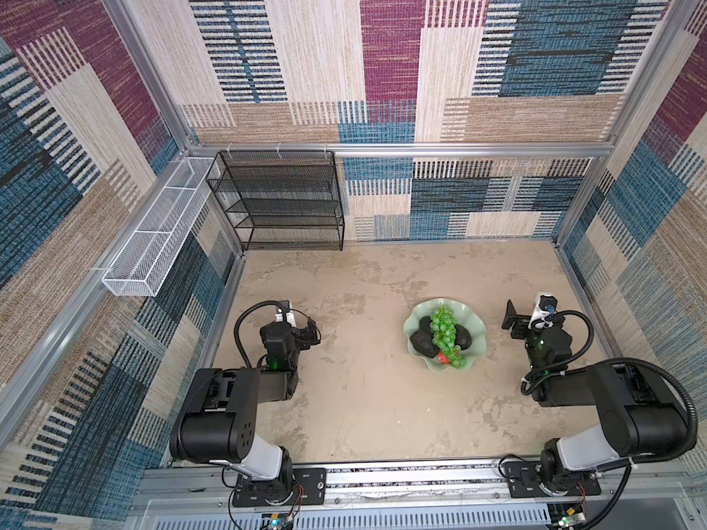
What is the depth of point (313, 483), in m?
0.75
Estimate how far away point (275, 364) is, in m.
0.74
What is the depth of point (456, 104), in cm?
88.9
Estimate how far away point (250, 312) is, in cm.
71.2
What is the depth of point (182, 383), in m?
0.92
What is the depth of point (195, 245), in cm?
100.7
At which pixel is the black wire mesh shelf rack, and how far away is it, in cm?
(274, 200), 112.3 cm
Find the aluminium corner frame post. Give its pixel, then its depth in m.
(583, 205), 1.125 m
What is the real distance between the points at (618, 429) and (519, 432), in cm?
39.5
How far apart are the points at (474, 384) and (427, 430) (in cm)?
17.6
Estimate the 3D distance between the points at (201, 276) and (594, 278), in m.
1.24
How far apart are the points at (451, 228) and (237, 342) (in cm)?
82.2
